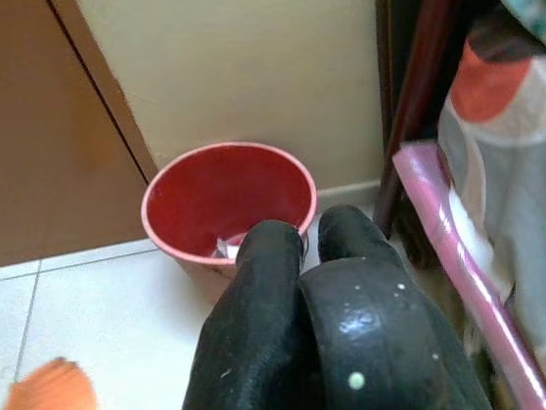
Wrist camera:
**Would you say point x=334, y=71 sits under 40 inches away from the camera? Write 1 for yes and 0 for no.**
1

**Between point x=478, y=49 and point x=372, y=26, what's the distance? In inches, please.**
7.7 inches

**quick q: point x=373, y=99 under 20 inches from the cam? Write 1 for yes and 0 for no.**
0

